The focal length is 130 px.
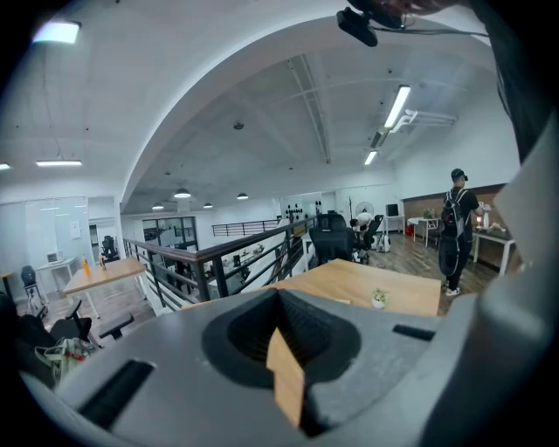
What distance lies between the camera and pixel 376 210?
4588 millimetres

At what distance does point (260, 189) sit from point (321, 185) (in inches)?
106.55

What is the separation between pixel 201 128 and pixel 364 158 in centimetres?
587.7

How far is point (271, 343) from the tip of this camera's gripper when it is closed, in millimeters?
448

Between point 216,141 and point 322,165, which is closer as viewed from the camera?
point 216,141

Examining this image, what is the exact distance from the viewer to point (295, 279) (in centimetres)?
82.8

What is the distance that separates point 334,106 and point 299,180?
3.367 metres

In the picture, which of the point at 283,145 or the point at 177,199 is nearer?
the point at 283,145

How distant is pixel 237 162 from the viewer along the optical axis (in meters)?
4.771

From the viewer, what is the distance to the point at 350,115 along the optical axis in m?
2.428

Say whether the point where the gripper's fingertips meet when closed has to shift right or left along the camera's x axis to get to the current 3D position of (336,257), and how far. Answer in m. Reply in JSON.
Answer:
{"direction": "right", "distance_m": 0.669}

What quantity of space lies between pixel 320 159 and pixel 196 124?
4.668 metres

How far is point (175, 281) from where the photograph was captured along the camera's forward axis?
5.302 m

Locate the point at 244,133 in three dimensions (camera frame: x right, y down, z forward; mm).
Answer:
(-918, -2454, 3103)

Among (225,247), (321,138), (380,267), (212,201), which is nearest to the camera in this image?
(225,247)

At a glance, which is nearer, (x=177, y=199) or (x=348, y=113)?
(x=348, y=113)

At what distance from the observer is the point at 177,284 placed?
515.6cm

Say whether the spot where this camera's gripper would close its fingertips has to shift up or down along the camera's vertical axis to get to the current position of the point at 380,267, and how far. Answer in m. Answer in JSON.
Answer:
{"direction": "down", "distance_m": 0.811}

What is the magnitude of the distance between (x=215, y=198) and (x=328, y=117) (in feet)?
19.686

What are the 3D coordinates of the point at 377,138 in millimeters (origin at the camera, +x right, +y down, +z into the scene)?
(2342, -1997, 2320)

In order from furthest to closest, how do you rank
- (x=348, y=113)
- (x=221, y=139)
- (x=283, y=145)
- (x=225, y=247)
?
(x=283, y=145), (x=221, y=139), (x=348, y=113), (x=225, y=247)

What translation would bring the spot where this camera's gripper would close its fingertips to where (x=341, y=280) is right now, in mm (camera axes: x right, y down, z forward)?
(387, 303, 616)

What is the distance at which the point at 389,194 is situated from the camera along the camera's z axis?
433.6cm

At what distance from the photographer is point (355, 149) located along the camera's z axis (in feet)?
13.613

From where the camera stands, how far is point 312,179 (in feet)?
17.391

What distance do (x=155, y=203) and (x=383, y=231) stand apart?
9.540m

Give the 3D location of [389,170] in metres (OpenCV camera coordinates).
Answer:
(4.649, -2.188, 4.260)
